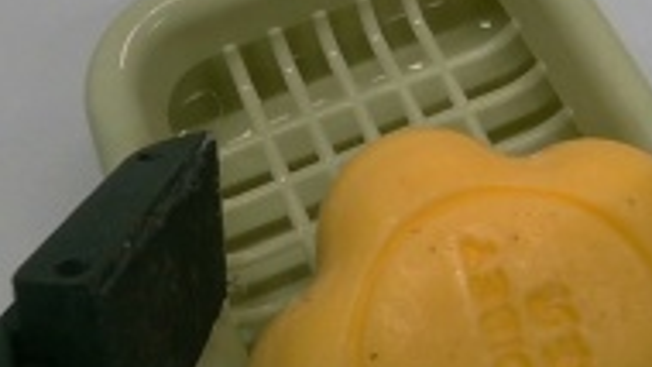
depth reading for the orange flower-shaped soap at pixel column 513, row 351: 3.4 in.
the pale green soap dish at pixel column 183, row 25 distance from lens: 5.1 in.
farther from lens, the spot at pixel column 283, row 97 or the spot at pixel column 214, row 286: The spot at pixel column 283, row 97.
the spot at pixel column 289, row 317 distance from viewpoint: 3.7 in.
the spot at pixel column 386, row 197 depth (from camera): 3.7 in.
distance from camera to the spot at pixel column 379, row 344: 3.5 in.
